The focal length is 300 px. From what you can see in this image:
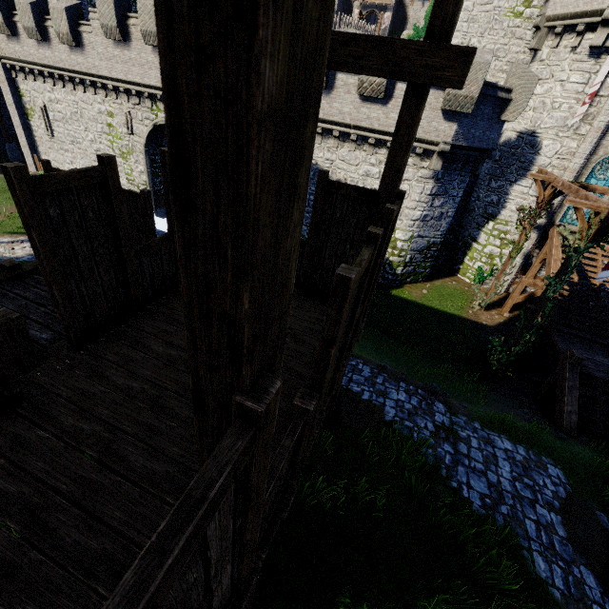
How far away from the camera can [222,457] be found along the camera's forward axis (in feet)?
3.26

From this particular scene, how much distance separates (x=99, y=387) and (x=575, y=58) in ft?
77.7

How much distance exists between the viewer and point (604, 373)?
1138 cm

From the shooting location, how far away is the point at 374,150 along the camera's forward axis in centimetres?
1652

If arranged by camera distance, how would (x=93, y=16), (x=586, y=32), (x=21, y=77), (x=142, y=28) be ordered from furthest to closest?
(x=21, y=77) → (x=93, y=16) → (x=142, y=28) → (x=586, y=32)

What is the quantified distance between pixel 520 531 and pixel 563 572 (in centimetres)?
80

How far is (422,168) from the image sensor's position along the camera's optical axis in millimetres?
16078

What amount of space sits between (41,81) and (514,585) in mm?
35509

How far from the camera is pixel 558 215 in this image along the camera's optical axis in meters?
18.0

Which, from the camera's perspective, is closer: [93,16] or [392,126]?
[392,126]

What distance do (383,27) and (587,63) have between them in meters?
46.9

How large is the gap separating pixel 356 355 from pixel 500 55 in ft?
69.1

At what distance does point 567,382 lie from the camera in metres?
10.9

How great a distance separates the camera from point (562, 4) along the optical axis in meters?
15.0

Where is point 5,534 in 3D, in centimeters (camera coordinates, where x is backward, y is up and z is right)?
(-236, -178, -232)

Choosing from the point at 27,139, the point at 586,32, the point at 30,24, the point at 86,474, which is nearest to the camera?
the point at 86,474

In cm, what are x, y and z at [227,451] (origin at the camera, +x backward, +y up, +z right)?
(-101, -49, -25)

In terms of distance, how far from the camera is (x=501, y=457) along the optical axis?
7.30 metres

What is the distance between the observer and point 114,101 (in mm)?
21094

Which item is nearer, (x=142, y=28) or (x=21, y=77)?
(x=142, y=28)

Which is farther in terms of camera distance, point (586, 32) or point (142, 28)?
point (142, 28)

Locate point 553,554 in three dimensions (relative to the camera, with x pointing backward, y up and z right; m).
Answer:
(-5.66, -4.64, 4.62)

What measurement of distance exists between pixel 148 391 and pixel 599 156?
76.2 feet
